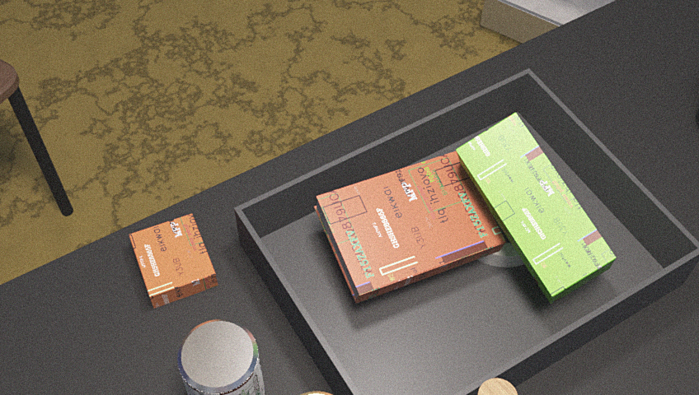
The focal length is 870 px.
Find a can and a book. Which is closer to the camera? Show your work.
Can: at (220, 360), depth ~ 79.6 cm
Book: at (407, 225), depth ~ 93.2 cm
Compare the depths: 79.6 < 93.2
Answer: can
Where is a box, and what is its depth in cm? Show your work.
Pixel: (173, 260)
Endpoints: (162, 224), (186, 296)
Size in pixels = sqrt((186 - 162)**2 + (296 - 224)**2) = 76 px
Real size ~ 8.8 cm
Distance from the camera = focal length * real size / size in pixels = 870 * 8.8 / 76 = 100.7 cm
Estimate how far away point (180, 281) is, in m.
0.936
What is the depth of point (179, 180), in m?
2.080
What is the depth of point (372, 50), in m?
2.332
